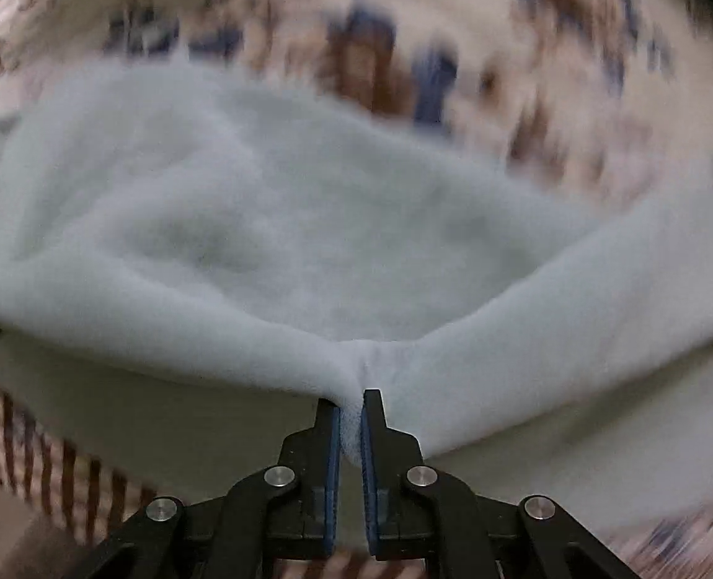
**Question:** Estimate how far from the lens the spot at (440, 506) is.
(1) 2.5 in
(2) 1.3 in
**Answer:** 1

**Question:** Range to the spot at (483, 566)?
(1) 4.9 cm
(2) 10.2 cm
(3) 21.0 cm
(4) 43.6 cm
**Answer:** 1

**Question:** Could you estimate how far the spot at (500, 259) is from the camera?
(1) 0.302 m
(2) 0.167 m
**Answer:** 2

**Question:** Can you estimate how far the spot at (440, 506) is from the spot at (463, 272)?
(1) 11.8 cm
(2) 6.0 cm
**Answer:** 1

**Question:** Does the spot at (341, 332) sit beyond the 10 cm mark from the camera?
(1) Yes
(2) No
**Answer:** 1

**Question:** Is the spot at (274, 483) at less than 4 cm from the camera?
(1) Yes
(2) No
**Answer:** 2

